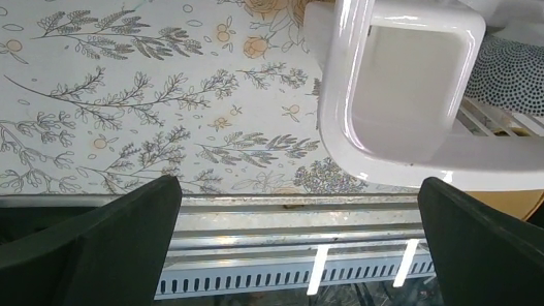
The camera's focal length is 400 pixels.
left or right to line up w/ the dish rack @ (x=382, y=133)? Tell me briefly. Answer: It's right for the dish rack.
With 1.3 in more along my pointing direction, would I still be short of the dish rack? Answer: yes
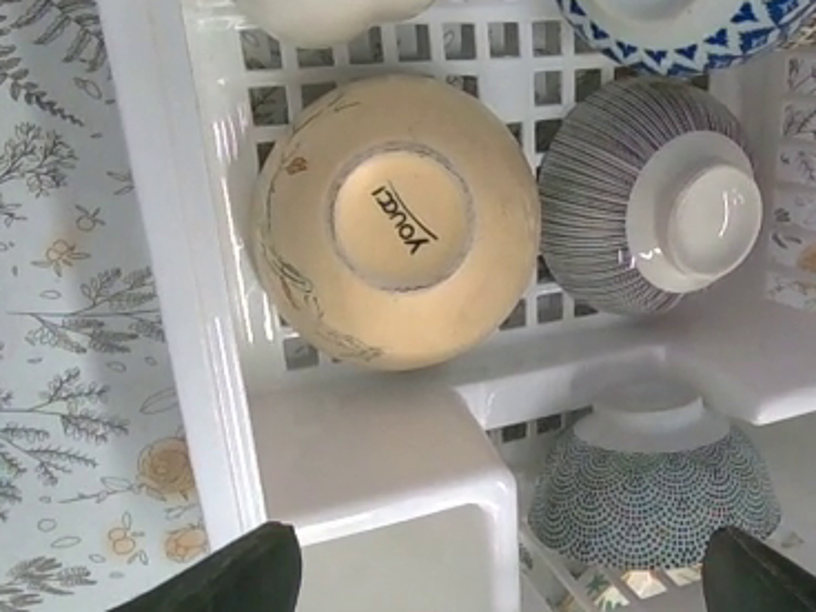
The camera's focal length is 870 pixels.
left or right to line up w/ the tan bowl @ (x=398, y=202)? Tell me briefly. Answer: It's left for the tan bowl @ (x=398, y=202).
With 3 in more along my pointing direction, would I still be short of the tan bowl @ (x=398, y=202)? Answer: yes
